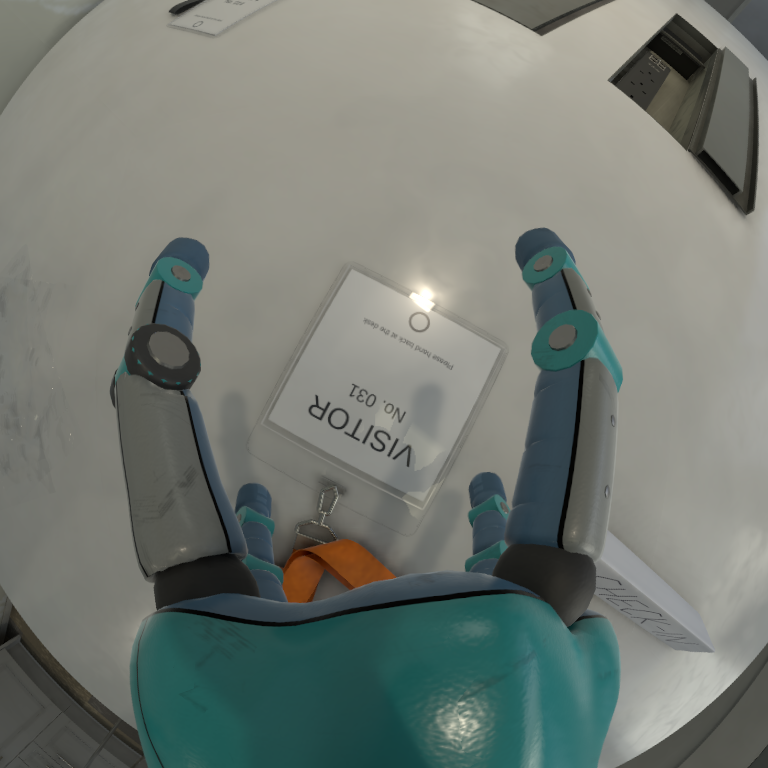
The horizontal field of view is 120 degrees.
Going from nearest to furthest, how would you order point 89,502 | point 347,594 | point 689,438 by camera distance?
point 347,594 < point 89,502 < point 689,438

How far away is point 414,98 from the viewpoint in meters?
0.218

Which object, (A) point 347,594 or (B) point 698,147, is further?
(B) point 698,147

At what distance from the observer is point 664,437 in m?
0.208

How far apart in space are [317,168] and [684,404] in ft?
1.022

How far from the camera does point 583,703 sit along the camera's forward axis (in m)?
0.028

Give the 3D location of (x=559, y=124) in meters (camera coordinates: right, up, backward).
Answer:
(0.143, 0.211, -0.223)

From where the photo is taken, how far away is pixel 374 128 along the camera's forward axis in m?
0.215

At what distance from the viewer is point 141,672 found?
0.089 ft

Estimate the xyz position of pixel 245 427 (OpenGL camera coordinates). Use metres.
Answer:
(-0.079, -0.025, -0.198)

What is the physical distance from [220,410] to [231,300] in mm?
65

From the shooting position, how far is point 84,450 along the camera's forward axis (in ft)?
0.627

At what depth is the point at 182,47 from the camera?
0.218 meters

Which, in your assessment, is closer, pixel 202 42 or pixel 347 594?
pixel 347 594

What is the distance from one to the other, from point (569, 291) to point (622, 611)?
0.259 metres

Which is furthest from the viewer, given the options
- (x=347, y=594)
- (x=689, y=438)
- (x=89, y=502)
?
(x=689, y=438)

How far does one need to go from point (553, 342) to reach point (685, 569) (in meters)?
0.303

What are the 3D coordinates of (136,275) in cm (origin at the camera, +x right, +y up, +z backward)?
(-16.7, 7.3, -20.1)

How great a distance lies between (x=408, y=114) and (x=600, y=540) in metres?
0.279

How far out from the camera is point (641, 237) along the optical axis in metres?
0.218

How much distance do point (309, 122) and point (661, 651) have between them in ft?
1.705

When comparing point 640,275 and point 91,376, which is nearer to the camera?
point 91,376

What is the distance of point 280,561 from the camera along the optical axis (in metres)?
0.193
